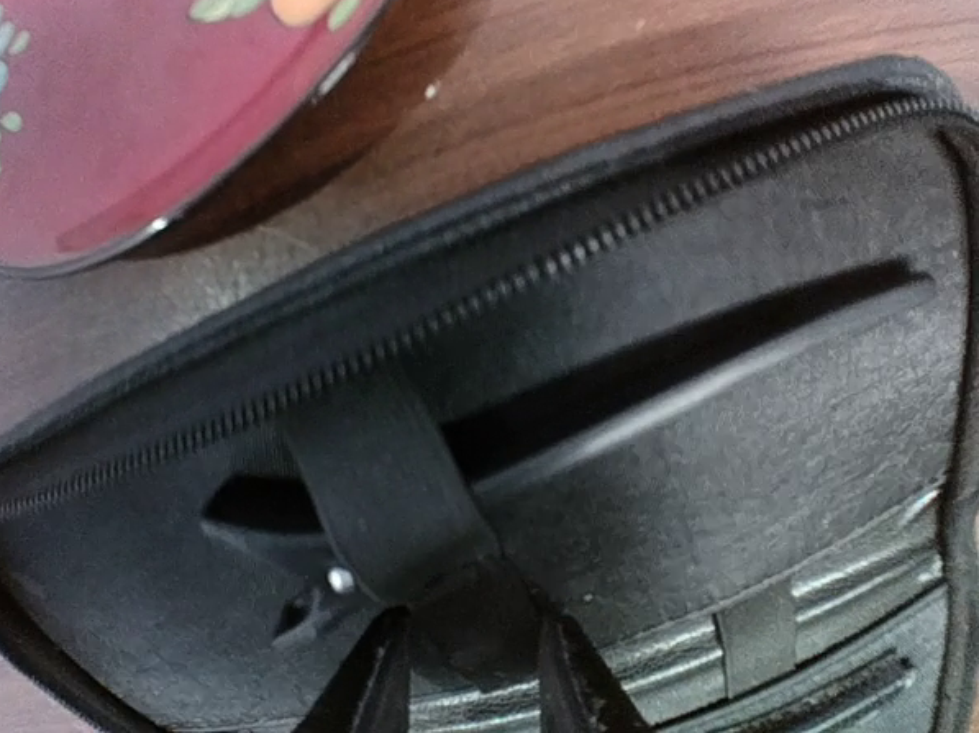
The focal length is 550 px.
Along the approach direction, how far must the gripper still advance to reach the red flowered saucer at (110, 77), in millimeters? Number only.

43

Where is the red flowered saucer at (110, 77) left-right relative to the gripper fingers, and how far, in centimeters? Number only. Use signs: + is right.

-7.8

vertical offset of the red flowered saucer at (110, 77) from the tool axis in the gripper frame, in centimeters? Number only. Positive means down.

-10.3

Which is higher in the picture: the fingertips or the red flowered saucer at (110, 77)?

the red flowered saucer at (110, 77)

